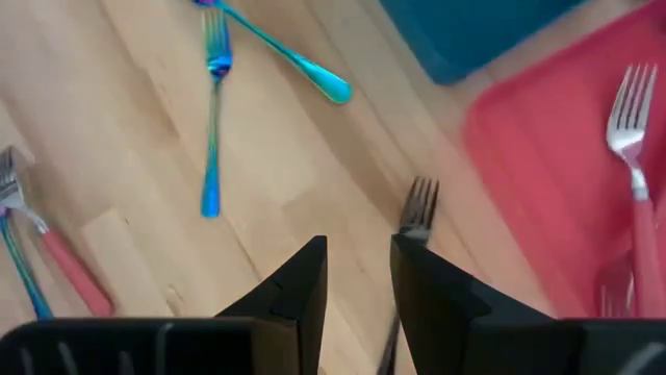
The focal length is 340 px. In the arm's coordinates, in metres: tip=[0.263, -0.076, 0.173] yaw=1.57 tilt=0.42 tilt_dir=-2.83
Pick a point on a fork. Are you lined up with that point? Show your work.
Fork: pixel (630, 109)
Going straight down, the gripper lands at: (372, 218)
Error right in the image ≈ 0.197 m
Error up in the image ≈ 0.086 m
Image right, in the arm's axes = (cos(yaw), sin(yaw)) = (cos(1.57), sin(1.57)) = (0.001, 1.000)
Image up, in the arm's axes = (-sin(yaw), cos(yaw)) = (-1.000, 0.001)
Move = error right × image right + error up × image up = 0.197 × (0.001, 1.000) + 0.086 × (-1.000, 0.001) = (-0.086, 0.197) m
Goal = tip + move = (0.263, -0.076) + (-0.086, 0.197) = (0.177, 0.121) m
Distance to move = √((-0.086)² + 0.197²) = 0.215 m
Lined up (within 0.02 m)? 0.215 ≥ 0.02, so no
